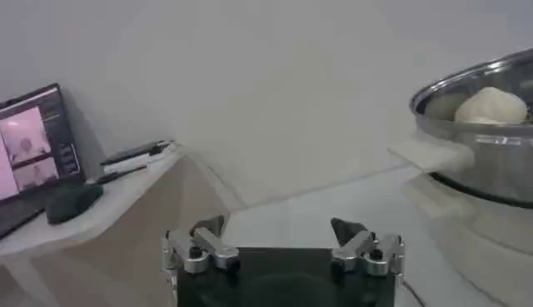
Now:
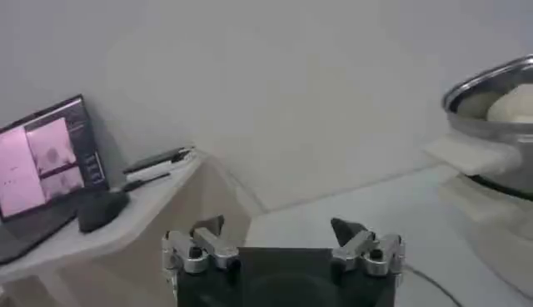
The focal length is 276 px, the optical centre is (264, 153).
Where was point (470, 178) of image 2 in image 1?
[433, 177]
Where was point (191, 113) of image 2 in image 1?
[172, 106]
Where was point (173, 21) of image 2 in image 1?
[154, 11]
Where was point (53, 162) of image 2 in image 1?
[27, 152]
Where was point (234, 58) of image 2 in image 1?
[215, 52]
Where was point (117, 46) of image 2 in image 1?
[96, 35]
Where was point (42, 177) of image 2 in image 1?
[14, 167]
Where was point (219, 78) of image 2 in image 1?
[200, 71]
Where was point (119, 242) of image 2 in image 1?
[88, 234]
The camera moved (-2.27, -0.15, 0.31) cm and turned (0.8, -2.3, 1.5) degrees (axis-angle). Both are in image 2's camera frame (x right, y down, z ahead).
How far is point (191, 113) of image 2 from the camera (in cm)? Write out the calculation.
Same point in image 1: (172, 106)
Lens distortion: small
With the camera's turn undone = (172, 106) rotated by (-0.8, 2.3, -1.5) degrees = (183, 113)
Shift in x = 183 - 191 = -8 px, too small to triangulate
Estimated depth ≈ 67.3 cm
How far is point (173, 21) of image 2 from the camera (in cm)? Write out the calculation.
Same point in image 1: (154, 11)
Lens distortion: small
With the camera's turn undone = (154, 11) rotated by (-0.8, 2.3, -1.5) degrees = (164, 21)
Shift in x = 164 - 173 = -9 px, too small to triangulate
Estimated depth ≈ 61.2 cm
